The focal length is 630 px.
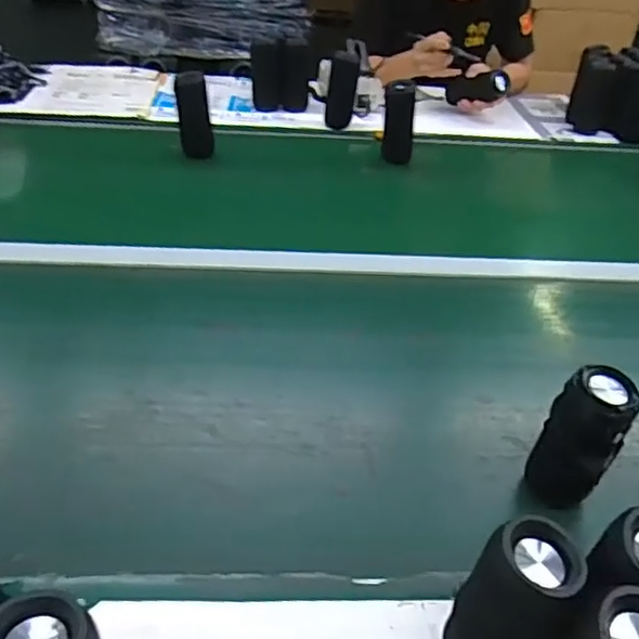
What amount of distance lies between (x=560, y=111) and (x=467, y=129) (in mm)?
372

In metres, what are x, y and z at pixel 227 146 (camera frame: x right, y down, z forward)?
(-0.191, -0.361, 1.311)

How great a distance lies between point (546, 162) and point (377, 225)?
16.50 inches

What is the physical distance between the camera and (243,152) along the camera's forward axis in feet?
4.378

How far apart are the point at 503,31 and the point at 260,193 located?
2.953 ft

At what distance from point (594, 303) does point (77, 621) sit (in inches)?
32.53

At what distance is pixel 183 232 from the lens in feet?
4.532

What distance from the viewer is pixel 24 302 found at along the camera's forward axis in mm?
1217

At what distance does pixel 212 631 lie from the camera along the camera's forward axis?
1.683 feet

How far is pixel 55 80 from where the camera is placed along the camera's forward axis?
5.185 feet

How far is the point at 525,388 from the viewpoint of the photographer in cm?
102.3

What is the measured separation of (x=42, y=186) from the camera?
1.388 metres

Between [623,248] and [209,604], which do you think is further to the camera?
[623,248]

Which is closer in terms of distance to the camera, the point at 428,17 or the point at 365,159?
the point at 365,159

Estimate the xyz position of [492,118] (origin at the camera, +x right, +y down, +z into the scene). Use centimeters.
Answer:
(42.1, -48.9, 152.5)

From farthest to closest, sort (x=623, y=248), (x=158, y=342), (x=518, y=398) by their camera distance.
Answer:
1. (x=623, y=248)
2. (x=158, y=342)
3. (x=518, y=398)

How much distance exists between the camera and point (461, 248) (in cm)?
156.0

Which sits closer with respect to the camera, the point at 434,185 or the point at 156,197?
the point at 156,197

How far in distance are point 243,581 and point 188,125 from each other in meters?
0.956

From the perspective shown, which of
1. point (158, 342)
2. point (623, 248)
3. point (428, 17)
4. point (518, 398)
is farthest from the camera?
point (428, 17)

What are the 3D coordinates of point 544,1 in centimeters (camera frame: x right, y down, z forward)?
(90.0, -127.3, 250.9)

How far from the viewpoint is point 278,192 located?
1433 mm

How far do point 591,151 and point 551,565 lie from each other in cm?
124.6
